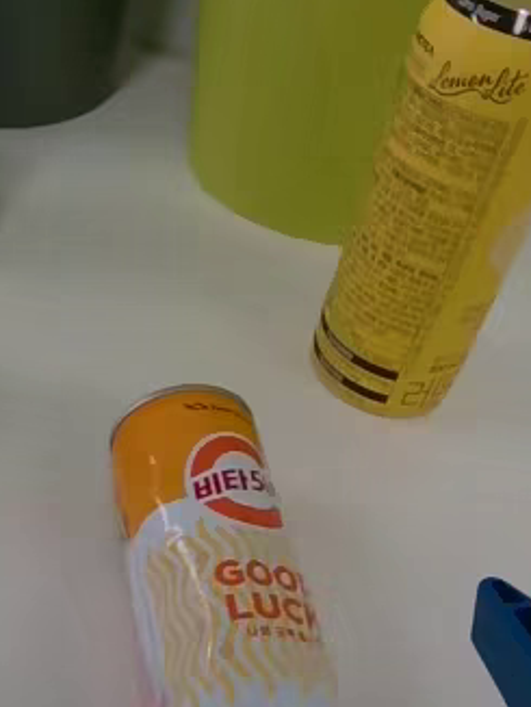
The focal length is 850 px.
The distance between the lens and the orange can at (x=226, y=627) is 0.22 m.
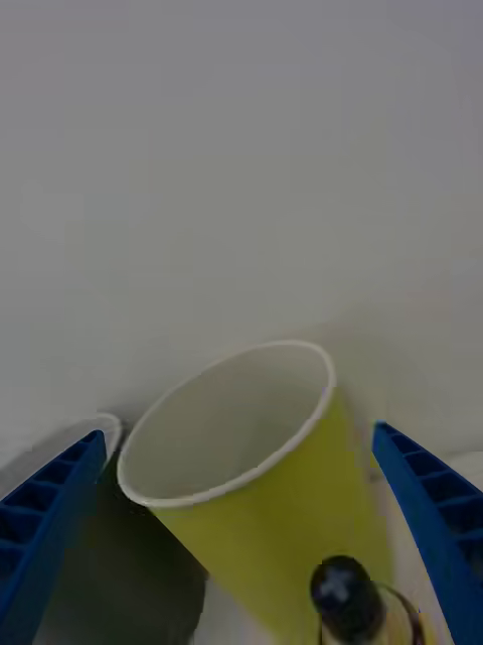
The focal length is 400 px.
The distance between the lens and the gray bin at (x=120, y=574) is 0.36 m.
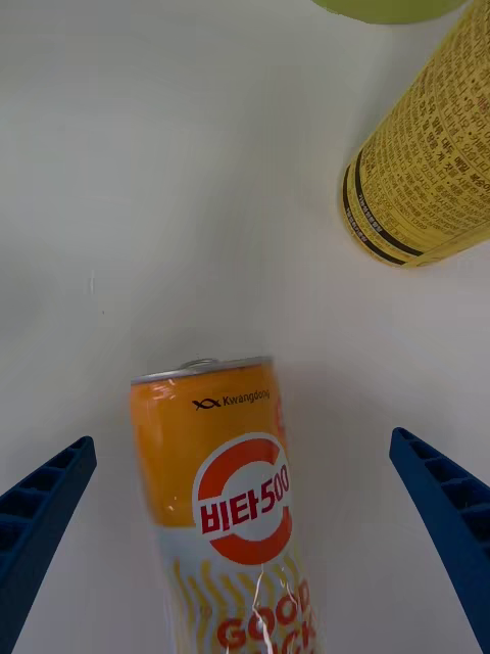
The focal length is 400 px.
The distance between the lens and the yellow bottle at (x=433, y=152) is 0.12 m.
